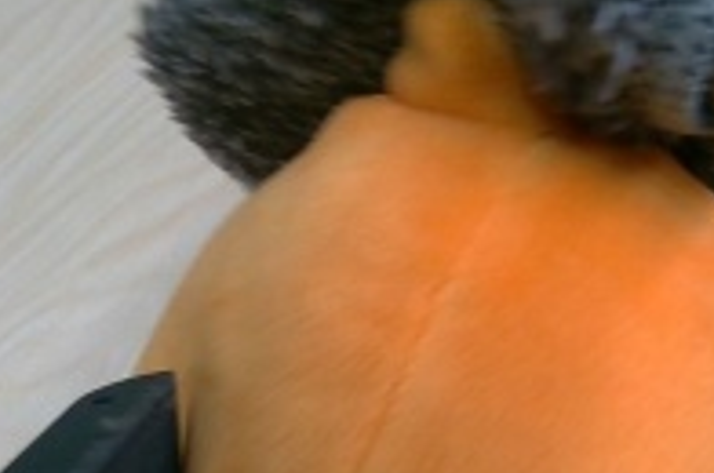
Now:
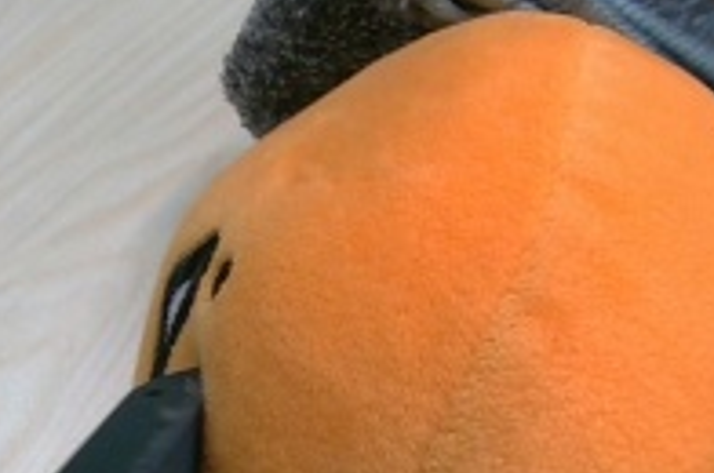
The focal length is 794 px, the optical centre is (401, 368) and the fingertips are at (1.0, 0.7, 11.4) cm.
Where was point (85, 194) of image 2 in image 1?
[121, 216]
